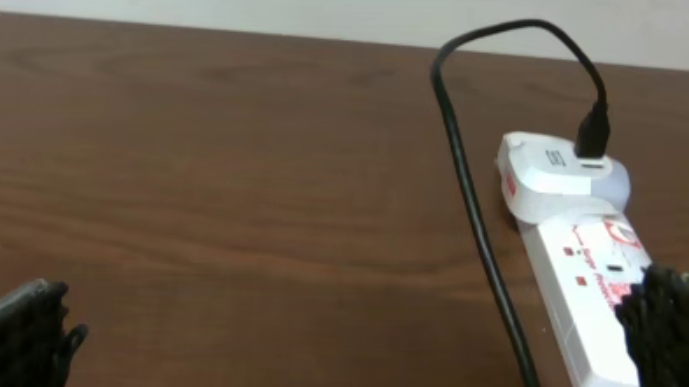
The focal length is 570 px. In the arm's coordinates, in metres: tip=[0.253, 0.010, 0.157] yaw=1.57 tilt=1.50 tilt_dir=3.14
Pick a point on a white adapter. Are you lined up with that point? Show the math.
White adapter: at (567, 193)
Where the gripper would land if it went straight down: below the image
Gap right in the image ~ 0.141 m
Gap up in the image ~ 0.204 m
Image right, in the arm's axes = (cos(yaw), sin(yaw)) = (cos(1.57), sin(1.57)) = (0.001, 1.000)
Image up, in the arm's axes = (-sin(yaw), cos(yaw)) = (-1.000, 0.001)
Move = gap right * image right + gap up * image up = 0.141 * (0.001, 1.000) + 0.204 * (-1.000, 0.001) = (-0.204, 0.141) m
New position = tip + move = (0.253, 0.010) + (-0.204, 0.141) = (0.049, 0.151) m
Distance to move = sqrt((-0.204)**2 + 0.141**2) = 0.248 m
Lined up (within 0.02 m)? 0.248 >= 0.02, so no
